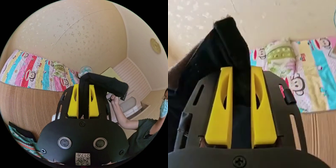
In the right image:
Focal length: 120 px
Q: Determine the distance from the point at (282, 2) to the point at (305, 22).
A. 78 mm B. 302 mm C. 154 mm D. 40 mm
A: B.
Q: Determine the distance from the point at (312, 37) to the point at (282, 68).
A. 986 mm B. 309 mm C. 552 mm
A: C.
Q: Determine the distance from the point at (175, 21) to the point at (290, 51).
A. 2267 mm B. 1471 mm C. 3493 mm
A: B.
